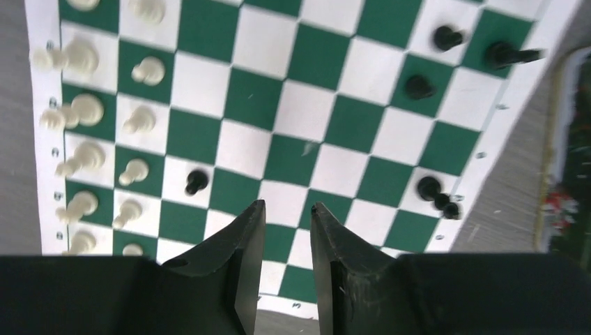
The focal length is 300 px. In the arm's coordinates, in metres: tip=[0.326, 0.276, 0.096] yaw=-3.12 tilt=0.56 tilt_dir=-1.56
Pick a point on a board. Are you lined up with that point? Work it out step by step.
Board: pixel (288, 114)
Where the gripper would land: (286, 162)
Offset right in the picture ≈ 0.001 m
Offset up in the picture ≈ 0.035 m
Picture right, in the arm's axes = (cos(yaw), sin(yaw)) = (cos(-3.12), sin(-3.12)) = (-1.000, -0.022)
Picture up, in the arm's axes = (-sin(yaw), cos(yaw)) = (0.022, -1.000)
Move = offset right × picture right + offset up × picture up = 0.001 × (-1.000, -0.022) + 0.035 × (0.022, -1.000) = (0.000, -0.035) m
New position = tip + move = (0.326, 0.276) + (0.000, -0.035) = (0.326, 0.241) m
Distance to move = √(0.000² + (-0.035)²) = 0.035 m
Lined up (within 0.02 m)? 0.035 ≥ 0.02, so no
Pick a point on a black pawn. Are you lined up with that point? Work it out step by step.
Black pawn: pixel (448, 38)
Where the gripper would land: (286, 162)
Offset right in the picture ≈ 0.103 m
Offset up in the picture ≈ 0.084 m
Picture right, in the arm's axes = (cos(yaw), sin(yaw)) = (cos(-3.12), sin(-3.12)) = (-1.000, -0.022)
Picture up, in the arm's axes = (-sin(yaw), cos(yaw)) = (0.022, -1.000)
Move = offset right × picture right + offset up × picture up = 0.103 × (-1.000, -0.022) + 0.084 × (0.022, -1.000) = (-0.101, -0.086) m
New position = tip + move = (0.326, 0.276) + (-0.101, -0.086) = (0.225, 0.190) m
Distance to move = √((-0.101)² + (-0.086)²) = 0.133 m
Lined up (within 0.02 m)? 0.133 ≥ 0.02, so no
